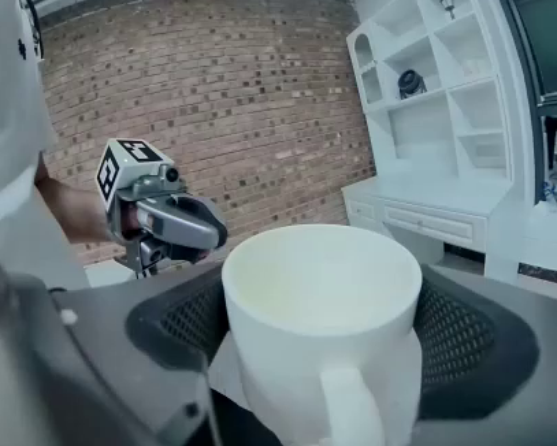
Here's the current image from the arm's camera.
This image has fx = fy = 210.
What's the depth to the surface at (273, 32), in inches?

44.2 in.

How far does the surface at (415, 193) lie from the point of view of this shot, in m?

Around 0.919 m.

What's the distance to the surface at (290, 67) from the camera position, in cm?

123.5 cm.

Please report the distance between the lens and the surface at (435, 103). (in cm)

I'd say 97.4 cm.

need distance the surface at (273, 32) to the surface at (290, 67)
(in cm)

Around 31.7 cm.

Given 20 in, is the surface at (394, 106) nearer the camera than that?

no

